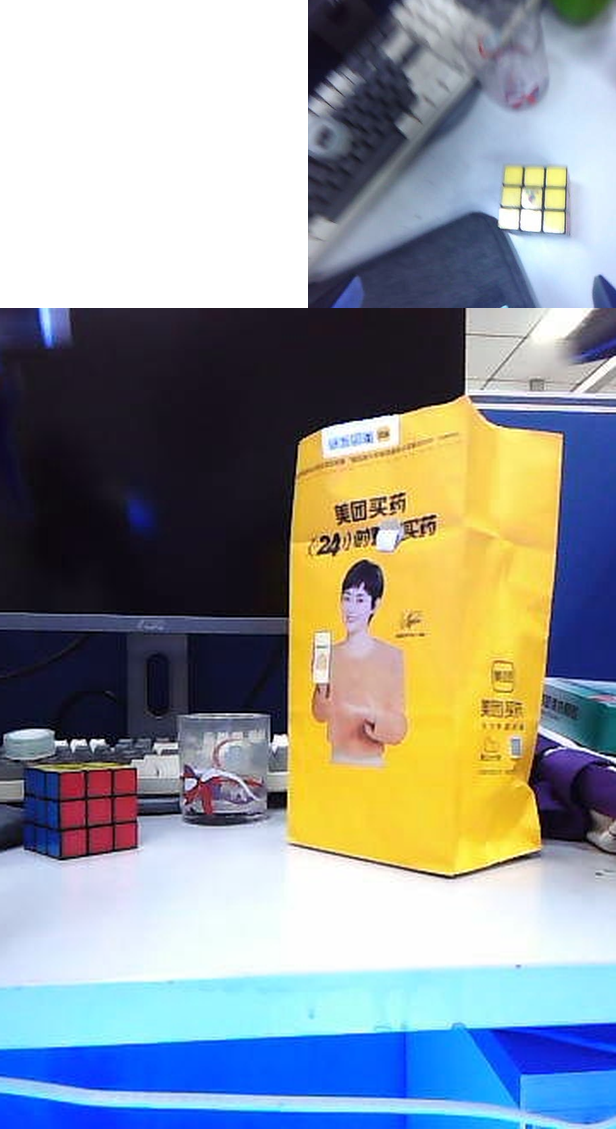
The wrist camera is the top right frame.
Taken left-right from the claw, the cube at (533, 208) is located 0.032 m to the right.
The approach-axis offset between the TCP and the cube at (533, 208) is 0.142 m.
